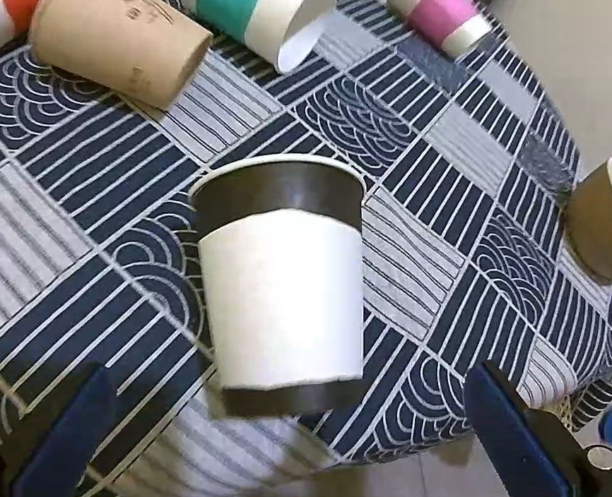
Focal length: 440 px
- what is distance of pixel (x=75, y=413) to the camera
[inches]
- 3.3 inches
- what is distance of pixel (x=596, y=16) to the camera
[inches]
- 24.3 inches
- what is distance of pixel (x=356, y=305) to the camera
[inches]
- 6.4 inches
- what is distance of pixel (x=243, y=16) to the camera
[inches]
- 9.6 inches
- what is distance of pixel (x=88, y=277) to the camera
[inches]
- 7.0 inches
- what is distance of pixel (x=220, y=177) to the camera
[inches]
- 6.3 inches
